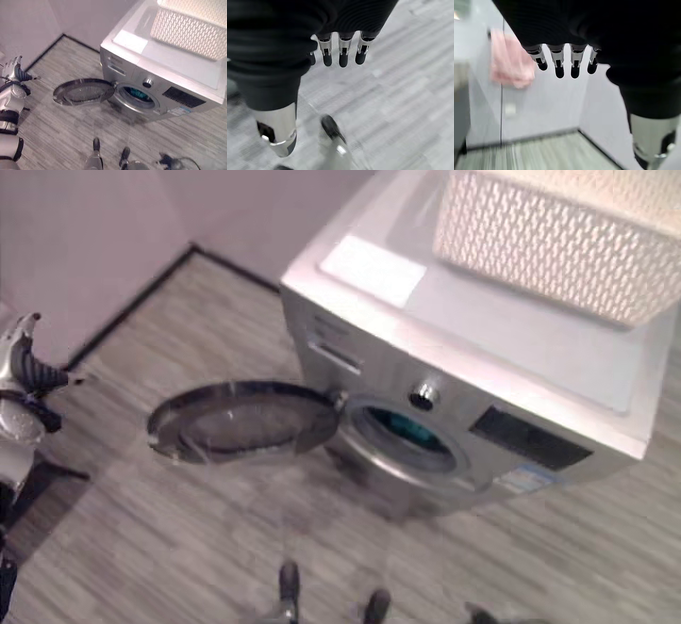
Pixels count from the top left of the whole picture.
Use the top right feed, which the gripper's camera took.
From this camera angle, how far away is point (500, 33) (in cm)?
67.3

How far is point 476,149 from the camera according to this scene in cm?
81.5

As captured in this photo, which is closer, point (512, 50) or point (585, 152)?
point (512, 50)

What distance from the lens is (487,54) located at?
2.282 feet

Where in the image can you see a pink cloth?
(510,63)

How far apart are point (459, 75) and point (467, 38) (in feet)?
0.803

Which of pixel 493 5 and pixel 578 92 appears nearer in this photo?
pixel 493 5

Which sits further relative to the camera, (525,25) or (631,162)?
(631,162)

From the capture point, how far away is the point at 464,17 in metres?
0.599

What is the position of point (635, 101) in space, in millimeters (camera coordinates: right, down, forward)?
(45, 7, 77)

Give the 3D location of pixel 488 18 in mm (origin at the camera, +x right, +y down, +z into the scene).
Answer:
(-474, -434, 649)

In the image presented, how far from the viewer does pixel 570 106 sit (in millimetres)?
1104

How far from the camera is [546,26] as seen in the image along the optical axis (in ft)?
0.249

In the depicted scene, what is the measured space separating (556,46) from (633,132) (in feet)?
0.397

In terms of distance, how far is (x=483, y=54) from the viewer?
68.6 centimetres

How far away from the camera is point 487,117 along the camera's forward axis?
79.5 centimetres

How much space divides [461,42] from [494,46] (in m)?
0.164
